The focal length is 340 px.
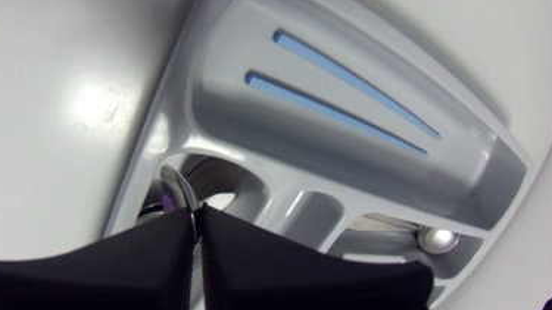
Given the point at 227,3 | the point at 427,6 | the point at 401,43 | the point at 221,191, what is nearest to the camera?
the point at 227,3

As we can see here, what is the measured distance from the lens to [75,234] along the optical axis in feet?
0.60

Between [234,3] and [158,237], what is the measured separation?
12.1 cm

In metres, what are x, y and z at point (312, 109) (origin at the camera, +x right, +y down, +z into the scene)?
(0.022, -0.027, 0.199)

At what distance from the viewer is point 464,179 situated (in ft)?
1.06

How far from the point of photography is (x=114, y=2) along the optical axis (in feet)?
0.42

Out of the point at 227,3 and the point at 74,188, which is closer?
the point at 227,3

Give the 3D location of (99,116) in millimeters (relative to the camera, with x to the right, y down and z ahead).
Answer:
(-90, -19, 154)

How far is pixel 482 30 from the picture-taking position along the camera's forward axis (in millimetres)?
233

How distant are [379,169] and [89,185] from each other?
0.20 metres

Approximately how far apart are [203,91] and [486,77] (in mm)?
259

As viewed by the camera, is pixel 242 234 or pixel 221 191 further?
pixel 221 191

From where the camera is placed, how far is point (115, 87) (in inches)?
5.90

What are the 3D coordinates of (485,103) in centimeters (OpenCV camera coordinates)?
(20.8, -4.3, 27.9)

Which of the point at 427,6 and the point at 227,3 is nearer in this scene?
the point at 227,3

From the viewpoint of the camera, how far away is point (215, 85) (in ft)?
0.55

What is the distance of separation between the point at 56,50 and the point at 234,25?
90 millimetres

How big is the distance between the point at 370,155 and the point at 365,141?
1.3 cm

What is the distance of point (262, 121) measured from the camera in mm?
187

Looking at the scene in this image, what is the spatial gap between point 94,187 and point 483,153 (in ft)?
1.19

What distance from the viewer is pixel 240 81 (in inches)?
6.78

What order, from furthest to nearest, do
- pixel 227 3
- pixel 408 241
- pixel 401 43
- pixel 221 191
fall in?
1. pixel 408 241
2. pixel 221 191
3. pixel 401 43
4. pixel 227 3

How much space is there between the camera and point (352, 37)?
0.17 meters
